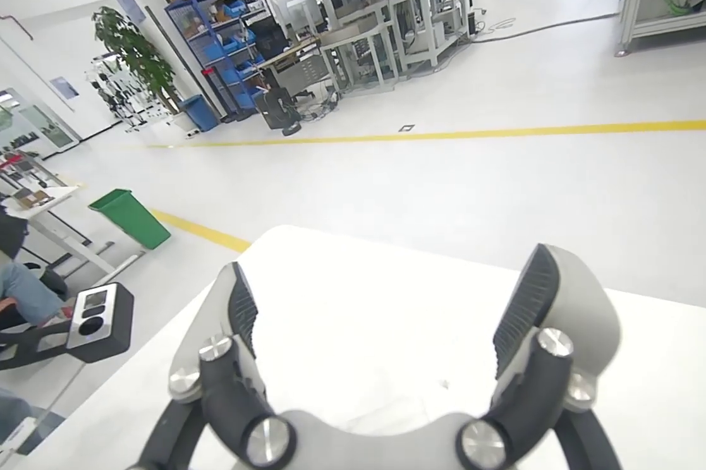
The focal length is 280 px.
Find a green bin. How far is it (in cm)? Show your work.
Location: (119, 206)
Endpoints: (122, 230), (141, 204)
Size in the image = √((141 - 122)² + (230 - 204)²) = 32 px
Actual size ≈ 23.9 cm
Distance = focal length × actual size / size in the image = 280 × 23.9 / 32 = 209.1 cm
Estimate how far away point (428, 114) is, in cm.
260.4
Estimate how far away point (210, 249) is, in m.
2.081
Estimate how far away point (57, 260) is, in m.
2.598
